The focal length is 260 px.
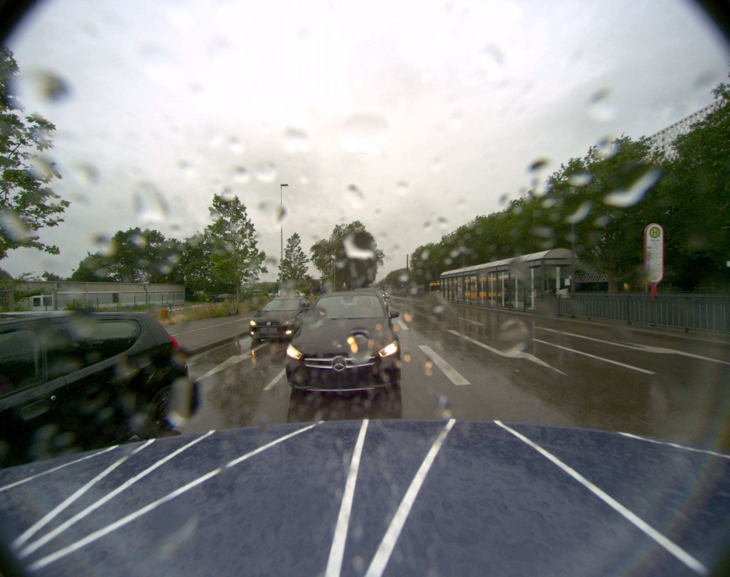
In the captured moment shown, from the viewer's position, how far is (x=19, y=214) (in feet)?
22.9

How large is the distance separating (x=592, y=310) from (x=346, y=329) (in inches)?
395

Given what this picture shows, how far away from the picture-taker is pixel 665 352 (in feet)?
19.6

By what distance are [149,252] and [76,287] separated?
26345mm

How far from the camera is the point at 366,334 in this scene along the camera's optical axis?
13.6 ft

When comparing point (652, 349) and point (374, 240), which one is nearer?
point (652, 349)

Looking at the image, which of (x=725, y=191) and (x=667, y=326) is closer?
(x=667, y=326)

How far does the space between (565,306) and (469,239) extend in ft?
171

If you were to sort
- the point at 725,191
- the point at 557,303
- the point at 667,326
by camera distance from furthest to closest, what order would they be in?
1. the point at 725,191
2. the point at 557,303
3. the point at 667,326

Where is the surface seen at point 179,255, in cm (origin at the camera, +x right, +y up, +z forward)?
(-4228, 813, 5812)

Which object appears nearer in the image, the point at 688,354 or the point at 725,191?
the point at 688,354

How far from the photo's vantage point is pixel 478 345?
7.27 m

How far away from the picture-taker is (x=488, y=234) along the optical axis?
166 feet

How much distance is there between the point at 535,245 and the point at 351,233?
37995mm

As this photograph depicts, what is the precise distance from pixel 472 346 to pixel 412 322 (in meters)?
5.29

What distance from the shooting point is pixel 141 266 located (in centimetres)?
5503

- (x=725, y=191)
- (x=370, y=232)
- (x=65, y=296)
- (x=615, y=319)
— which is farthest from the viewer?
(x=370, y=232)

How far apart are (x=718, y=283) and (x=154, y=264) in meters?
95.6

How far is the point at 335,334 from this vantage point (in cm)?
414

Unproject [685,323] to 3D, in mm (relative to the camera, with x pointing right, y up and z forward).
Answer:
(8334, -837, 6698)

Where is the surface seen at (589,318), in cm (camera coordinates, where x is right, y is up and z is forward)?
(825, -100, 947)

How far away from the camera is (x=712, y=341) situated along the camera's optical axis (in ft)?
20.6

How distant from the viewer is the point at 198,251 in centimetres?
5566
